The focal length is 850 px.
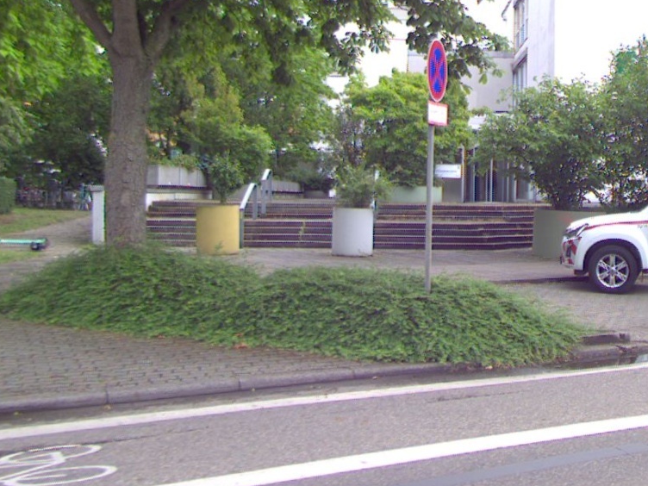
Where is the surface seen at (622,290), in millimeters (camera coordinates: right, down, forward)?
(4557, 711, 12484)

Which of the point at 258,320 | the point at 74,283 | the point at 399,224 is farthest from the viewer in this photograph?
the point at 399,224

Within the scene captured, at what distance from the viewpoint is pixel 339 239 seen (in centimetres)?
1796

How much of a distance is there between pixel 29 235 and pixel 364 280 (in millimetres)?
12580

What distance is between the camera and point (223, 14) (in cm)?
1300

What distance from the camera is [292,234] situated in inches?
815

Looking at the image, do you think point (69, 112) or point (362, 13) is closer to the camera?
point (362, 13)

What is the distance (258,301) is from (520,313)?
2680 mm

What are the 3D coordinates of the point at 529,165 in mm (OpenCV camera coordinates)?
(4456, -1617, 17913)

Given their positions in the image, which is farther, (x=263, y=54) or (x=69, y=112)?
(x=69, y=112)

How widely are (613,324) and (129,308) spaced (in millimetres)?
5365

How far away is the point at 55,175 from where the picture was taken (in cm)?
3479

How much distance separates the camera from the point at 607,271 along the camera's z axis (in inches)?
501

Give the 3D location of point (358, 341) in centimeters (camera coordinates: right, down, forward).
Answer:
(34, 90, 816)

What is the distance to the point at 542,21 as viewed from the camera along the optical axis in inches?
1272

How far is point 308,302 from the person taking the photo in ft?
28.8

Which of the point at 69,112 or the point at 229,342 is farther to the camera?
the point at 69,112

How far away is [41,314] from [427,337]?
165 inches

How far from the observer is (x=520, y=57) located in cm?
3924

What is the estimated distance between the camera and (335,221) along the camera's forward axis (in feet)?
59.0

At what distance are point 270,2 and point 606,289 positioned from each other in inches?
263

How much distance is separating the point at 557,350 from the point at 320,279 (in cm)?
252

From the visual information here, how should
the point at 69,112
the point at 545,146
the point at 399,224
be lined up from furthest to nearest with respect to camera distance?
the point at 69,112 > the point at 399,224 > the point at 545,146
